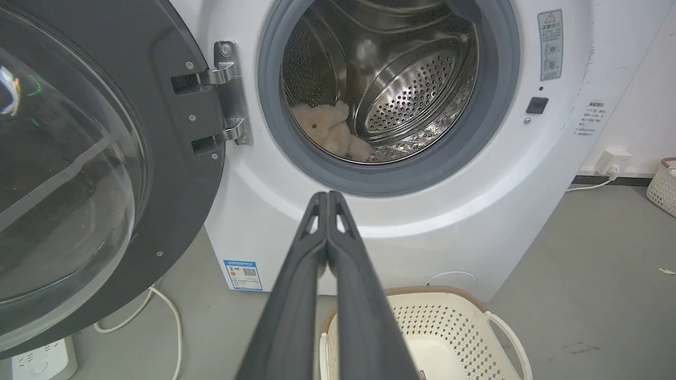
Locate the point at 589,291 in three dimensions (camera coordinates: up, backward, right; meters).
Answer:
(-0.278, -0.631, 0.668)

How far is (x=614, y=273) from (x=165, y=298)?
1.188m

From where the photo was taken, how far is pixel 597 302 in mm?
604

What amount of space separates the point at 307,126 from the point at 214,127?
234mm

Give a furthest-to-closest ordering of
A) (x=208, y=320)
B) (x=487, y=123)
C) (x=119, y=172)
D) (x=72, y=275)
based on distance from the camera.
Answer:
(x=208, y=320)
(x=487, y=123)
(x=72, y=275)
(x=119, y=172)

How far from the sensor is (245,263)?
0.541 metres

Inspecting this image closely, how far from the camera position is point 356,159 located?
65.2 centimetres

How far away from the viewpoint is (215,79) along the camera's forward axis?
31.0 centimetres

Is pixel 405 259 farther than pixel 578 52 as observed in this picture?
Yes

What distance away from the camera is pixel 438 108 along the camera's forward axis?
717 mm

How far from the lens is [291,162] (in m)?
0.419

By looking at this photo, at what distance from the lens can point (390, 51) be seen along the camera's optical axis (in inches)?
25.48

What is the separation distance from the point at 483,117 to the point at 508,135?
0.049 m

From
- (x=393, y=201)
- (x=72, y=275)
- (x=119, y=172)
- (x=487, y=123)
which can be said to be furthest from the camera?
(x=393, y=201)

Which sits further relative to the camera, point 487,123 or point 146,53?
point 487,123

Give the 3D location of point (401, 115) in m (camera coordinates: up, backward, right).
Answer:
(0.199, -0.744, 0.198)

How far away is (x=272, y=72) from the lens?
1.098 ft

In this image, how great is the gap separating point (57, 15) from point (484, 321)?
2.185ft

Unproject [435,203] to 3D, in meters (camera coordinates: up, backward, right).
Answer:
(-0.034, -0.441, 0.177)

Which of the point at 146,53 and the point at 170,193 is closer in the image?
the point at 146,53

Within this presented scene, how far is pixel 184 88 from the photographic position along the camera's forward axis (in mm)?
294

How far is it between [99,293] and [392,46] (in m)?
0.731

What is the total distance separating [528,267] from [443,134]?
529mm
